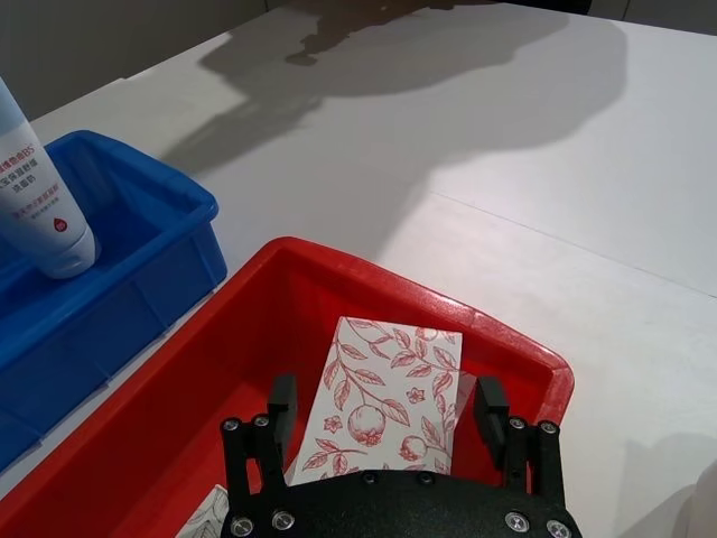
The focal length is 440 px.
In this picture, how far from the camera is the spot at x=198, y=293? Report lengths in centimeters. Approx. 31.3 centimeters
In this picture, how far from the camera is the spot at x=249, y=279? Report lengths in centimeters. Approx. 25.0 centimeters
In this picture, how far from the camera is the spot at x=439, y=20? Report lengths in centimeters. Approx. 64.2 centimeters
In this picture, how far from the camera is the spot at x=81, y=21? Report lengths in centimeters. Approx. 101.0 centimeters
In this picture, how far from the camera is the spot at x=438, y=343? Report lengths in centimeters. Approx. 21.2 centimeters
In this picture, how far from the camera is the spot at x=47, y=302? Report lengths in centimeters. Approx. 33.4 centimeters
